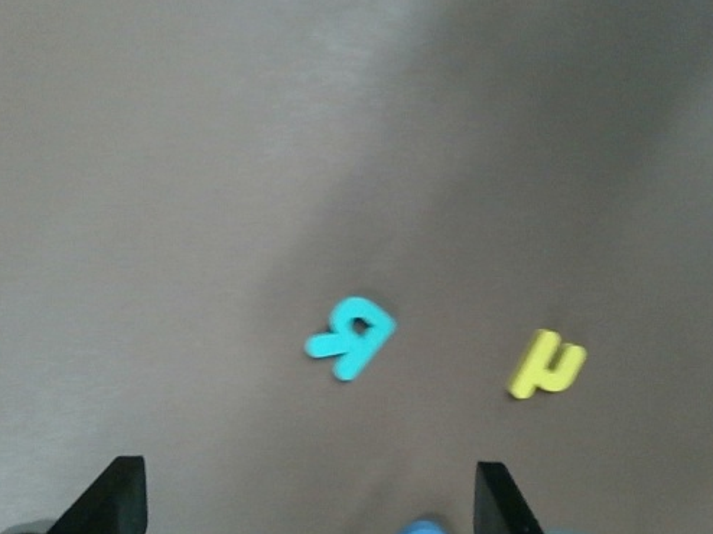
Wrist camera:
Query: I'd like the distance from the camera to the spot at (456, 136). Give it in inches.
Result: 10.1 inches, roughly.
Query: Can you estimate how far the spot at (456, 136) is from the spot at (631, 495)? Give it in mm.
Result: Approximately 191 millimeters.
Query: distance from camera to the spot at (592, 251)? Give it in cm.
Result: Looks like 26.4 centimeters.
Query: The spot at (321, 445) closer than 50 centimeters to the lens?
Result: yes
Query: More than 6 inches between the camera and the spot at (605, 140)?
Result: yes
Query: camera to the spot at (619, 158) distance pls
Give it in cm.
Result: Depth: 26.5 centimeters.
